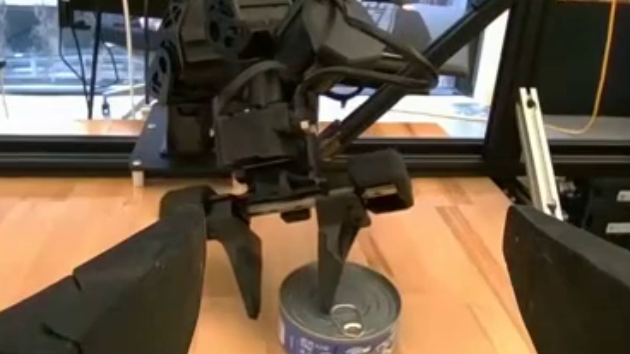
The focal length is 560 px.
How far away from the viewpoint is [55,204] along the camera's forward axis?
21.82 inches

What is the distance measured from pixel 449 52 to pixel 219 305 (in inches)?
14.46

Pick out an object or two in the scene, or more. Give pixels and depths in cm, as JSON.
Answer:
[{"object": "can", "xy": [338, 330], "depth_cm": 38.6}]

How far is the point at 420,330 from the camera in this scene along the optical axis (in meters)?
0.436

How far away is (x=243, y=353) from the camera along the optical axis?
0.396 metres

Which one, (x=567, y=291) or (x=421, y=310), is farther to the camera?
(x=421, y=310)

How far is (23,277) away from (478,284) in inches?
15.07

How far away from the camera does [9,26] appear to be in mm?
2803

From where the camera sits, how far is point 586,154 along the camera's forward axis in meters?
0.708

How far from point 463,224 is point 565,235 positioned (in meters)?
0.512

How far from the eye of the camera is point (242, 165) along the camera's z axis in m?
0.379

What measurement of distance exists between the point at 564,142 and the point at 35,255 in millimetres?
620

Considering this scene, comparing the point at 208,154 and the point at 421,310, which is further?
the point at 208,154

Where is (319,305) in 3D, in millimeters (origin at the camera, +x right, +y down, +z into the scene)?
(2, 91, 402)

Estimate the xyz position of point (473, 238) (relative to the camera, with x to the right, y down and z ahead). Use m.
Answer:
(0.158, 0.061, 0.567)

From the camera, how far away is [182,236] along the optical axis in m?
0.091

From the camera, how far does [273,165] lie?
38.0cm

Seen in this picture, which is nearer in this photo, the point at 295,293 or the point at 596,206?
the point at 295,293
